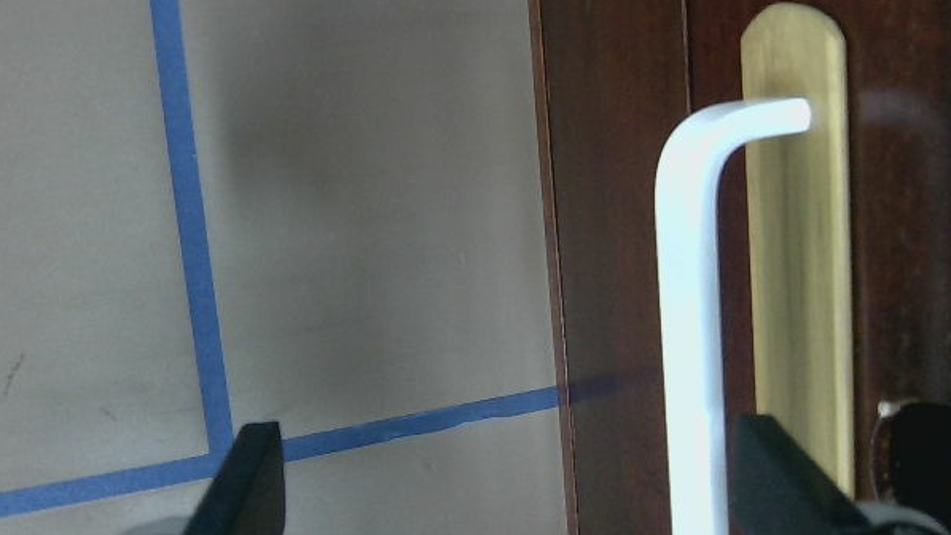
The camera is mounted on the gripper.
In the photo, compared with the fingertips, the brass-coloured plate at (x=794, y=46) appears higher.
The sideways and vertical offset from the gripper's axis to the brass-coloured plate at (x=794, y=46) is 0.06 m right and 0.08 m up.
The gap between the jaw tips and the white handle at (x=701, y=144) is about 0.08 m.
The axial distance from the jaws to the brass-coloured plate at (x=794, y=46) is 0.01 m.
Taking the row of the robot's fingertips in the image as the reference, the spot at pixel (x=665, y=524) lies below it.
